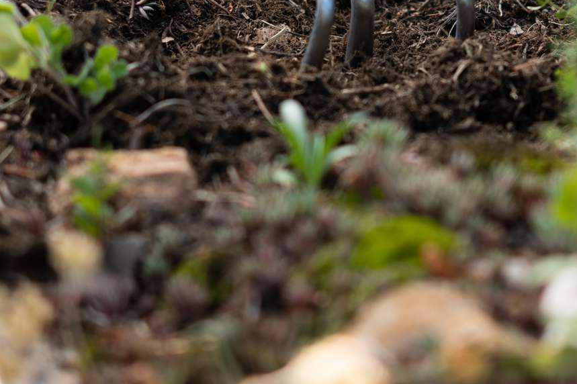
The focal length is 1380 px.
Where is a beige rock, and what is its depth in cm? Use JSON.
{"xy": [434, 324], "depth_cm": 52.1}
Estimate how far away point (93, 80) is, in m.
0.623
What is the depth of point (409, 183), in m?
0.576
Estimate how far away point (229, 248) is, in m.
0.563
